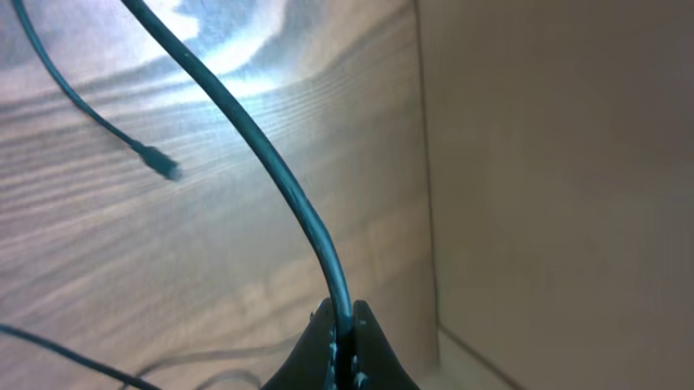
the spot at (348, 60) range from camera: 33.3 centimetres.
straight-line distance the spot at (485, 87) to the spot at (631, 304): 24.3 centimetres.
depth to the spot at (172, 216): 28.7 centimetres.
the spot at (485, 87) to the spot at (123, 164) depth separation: 9.0 centimetres.
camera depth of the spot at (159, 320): 31.0 centimetres.
